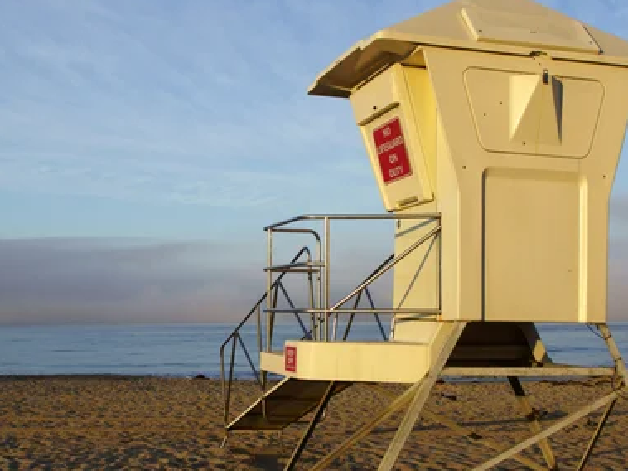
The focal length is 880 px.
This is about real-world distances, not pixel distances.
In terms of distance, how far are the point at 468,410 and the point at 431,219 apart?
36.8ft

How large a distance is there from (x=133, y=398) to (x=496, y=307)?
16286 millimetres

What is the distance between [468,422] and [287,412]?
645 centimetres

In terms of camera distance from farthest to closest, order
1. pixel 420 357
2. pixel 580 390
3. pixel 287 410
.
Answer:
pixel 580 390
pixel 287 410
pixel 420 357

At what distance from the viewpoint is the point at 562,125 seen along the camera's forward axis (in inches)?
280

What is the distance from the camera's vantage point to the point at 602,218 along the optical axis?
716 centimetres

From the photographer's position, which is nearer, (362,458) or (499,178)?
(499,178)

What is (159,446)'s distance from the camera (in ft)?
42.3

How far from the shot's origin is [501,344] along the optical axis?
8.46 metres

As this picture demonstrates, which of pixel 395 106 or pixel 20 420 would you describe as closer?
pixel 395 106

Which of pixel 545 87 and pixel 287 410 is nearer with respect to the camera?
pixel 545 87

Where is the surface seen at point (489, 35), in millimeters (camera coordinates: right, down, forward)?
(1393, -1582, 6942)

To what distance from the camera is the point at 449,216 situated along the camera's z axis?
6.88m

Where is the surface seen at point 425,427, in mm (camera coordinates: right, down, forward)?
(1839, 3170, 14412)

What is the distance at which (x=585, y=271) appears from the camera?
7.07m

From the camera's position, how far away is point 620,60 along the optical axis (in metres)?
7.34

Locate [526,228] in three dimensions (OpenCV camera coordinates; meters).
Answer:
(1.69, -0.06, 6.94)

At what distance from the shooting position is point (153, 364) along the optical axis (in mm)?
47923

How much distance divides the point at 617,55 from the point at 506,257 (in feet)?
6.81

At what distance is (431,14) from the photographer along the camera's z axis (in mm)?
7086

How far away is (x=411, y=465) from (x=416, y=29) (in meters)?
6.30

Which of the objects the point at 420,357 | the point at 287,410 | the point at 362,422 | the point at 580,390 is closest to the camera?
the point at 420,357

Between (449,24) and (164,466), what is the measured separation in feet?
22.4
